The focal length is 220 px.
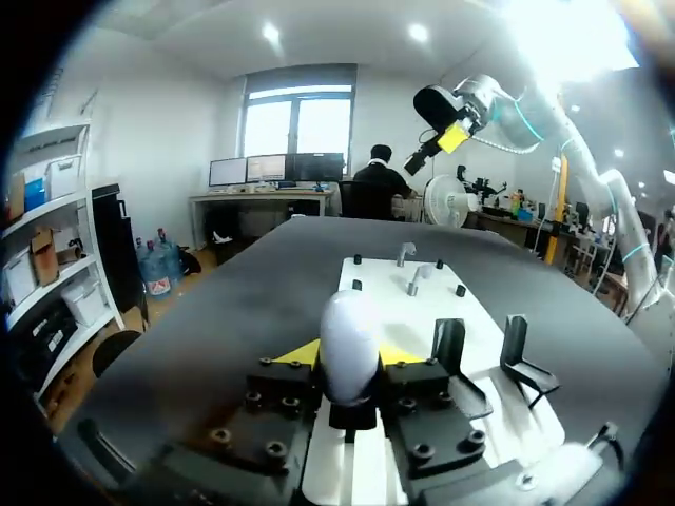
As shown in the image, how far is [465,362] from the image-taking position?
0.437 feet

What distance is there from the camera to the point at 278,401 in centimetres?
6.4

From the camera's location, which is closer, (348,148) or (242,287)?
(242,287)

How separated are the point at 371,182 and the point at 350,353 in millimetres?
1656

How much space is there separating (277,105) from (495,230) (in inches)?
121.32

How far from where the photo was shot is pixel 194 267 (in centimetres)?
185.7

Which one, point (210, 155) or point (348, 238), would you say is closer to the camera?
point (348, 238)

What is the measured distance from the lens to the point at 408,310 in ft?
0.658

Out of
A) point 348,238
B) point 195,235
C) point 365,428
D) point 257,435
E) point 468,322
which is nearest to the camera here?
point 257,435

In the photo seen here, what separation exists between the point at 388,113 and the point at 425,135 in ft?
1.832

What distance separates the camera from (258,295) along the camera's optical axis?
22.9 cm

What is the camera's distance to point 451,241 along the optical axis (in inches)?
19.22

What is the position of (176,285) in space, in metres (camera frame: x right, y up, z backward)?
(-1.552, -0.247, -1.570)

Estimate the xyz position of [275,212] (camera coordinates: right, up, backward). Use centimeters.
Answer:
(-96.1, 61.1, -283.1)

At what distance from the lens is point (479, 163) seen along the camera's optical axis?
2.308m

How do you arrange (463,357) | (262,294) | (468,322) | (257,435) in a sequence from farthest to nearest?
(262,294), (468,322), (463,357), (257,435)

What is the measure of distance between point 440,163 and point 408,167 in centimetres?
259.3

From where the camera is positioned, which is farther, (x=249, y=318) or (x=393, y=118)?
(x=393, y=118)

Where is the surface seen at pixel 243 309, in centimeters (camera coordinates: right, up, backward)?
(-10.4, -5.1, -20.1)

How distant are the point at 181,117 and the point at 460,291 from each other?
120.62 inches

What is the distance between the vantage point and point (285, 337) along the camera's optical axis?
0.169 meters

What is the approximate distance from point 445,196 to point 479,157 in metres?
1.889

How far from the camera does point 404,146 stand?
8.278ft
